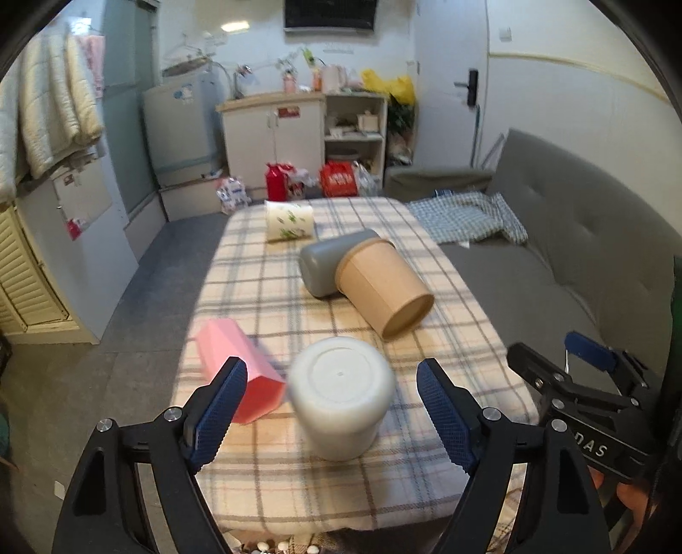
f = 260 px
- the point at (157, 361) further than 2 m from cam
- No.
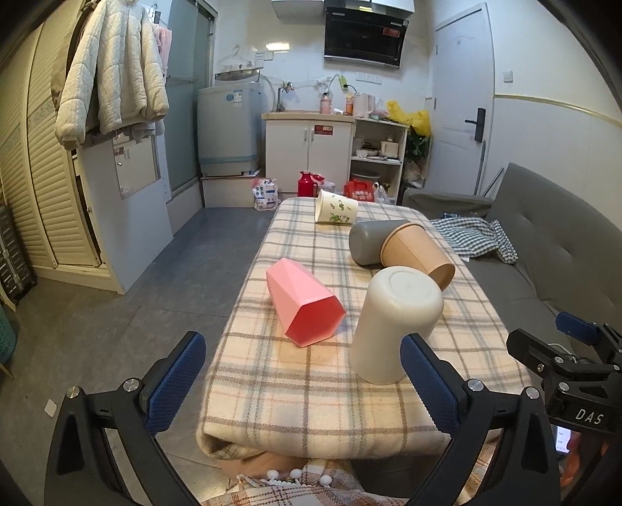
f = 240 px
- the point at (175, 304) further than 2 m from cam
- No.
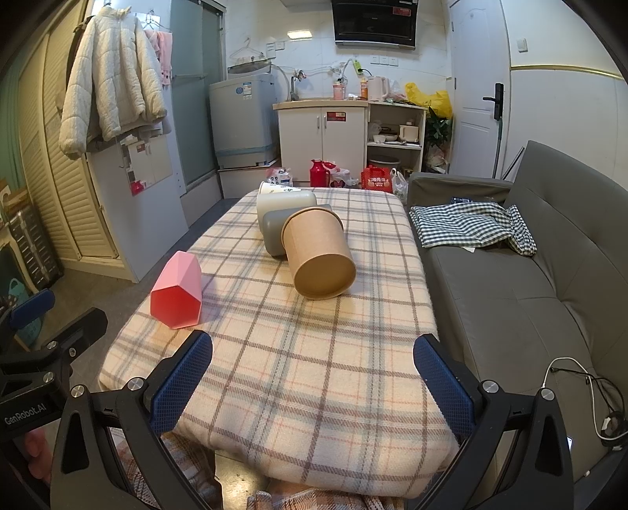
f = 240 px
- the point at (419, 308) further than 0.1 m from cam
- Yes.
